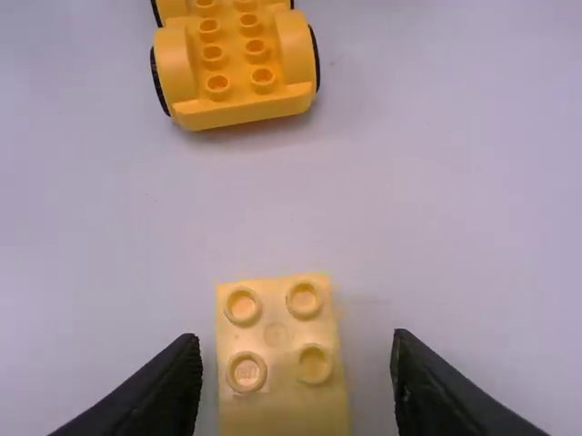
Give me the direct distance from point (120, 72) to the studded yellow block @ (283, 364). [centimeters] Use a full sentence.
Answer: The Euclidean distance from point (120, 72) to the studded yellow block @ (283, 364) measures 14.8 cm.
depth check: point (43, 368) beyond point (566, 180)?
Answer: No.
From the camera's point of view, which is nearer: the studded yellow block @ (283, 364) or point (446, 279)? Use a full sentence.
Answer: Comparing the studded yellow block @ (283, 364) with point (446, 279), the nearer to the camera is the studded yellow block @ (283, 364).
